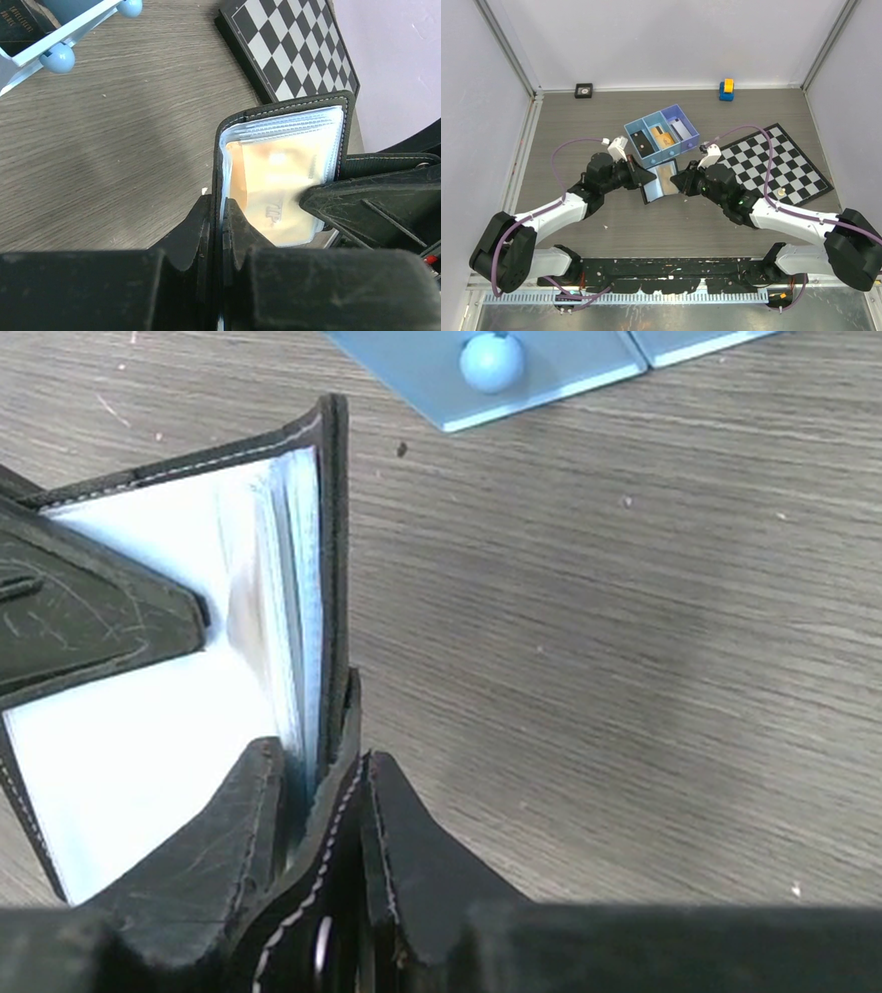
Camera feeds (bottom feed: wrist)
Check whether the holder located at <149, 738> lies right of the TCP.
no

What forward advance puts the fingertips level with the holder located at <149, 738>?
The axial distance from the jaws to the holder located at <149, 738> is 1.2 inches.

